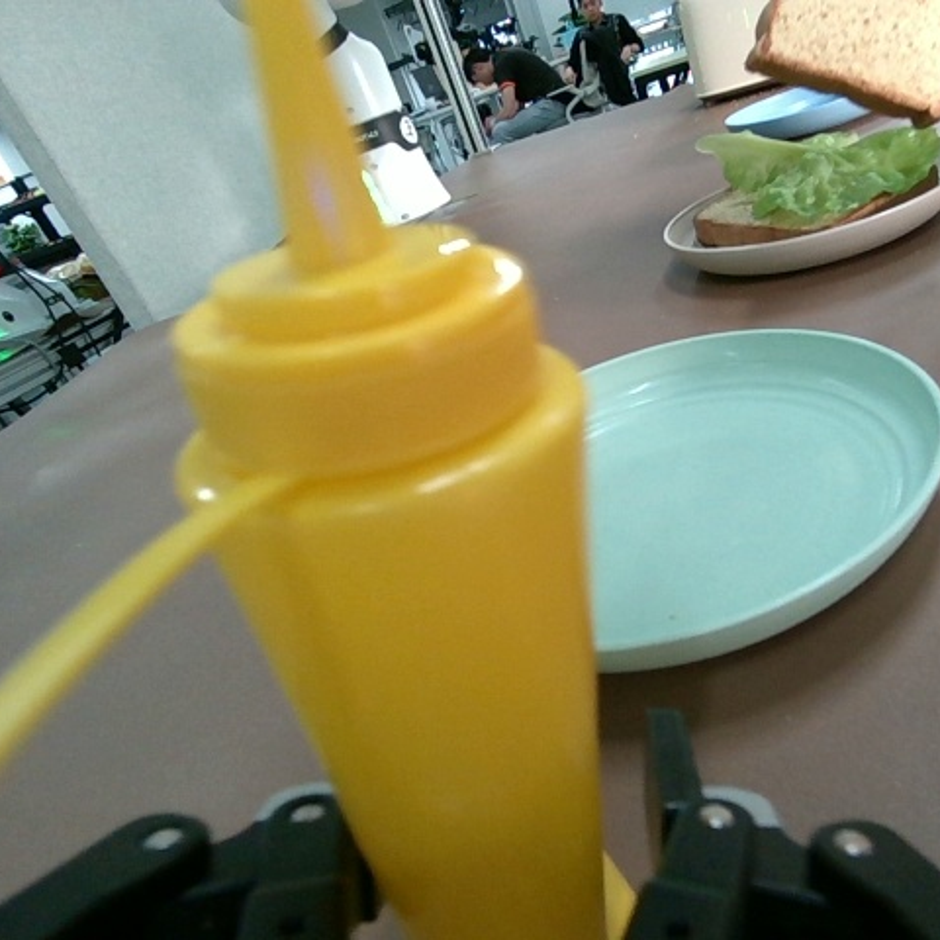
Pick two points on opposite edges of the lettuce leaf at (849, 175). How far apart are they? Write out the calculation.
True size ≈ 13.6 cm
Endpoints: (728, 179), (927, 174)
Size in the image = √((927 − 728)² + (179 − 174)²) = 199 px
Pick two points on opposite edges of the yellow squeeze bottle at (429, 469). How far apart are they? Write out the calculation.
True size ≈ 4.0 cm
Endpoints: (178, 480), (581, 463)
Size in the image = √((581 − 178)² + (480 − 463)²) = 403 px
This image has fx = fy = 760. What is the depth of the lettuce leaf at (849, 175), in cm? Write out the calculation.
Depth = focal length × true size ÷ size in the image = 760 × 13.6 ÷ 199 = 51.9 cm
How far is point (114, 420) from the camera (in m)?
0.680
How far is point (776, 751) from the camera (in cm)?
18.9
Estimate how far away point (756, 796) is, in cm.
17.2
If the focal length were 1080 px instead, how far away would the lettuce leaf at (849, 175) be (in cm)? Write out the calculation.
Depth = focal length × true size ÷ size in the image = 1080 × 13.6 ÷ 199 = 73.8 cm
